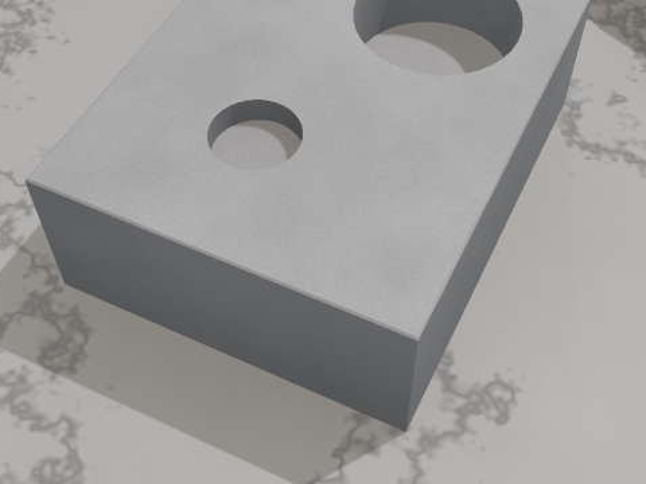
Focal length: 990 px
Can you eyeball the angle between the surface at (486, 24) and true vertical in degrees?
Approx. 0°
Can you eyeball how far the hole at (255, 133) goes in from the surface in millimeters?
Approx. 7 mm
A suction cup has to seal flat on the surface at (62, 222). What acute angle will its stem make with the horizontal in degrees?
Approx. 0°
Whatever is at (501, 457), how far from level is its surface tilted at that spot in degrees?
Approx. 0°
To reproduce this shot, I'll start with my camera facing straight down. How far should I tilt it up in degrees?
Approx. 37°
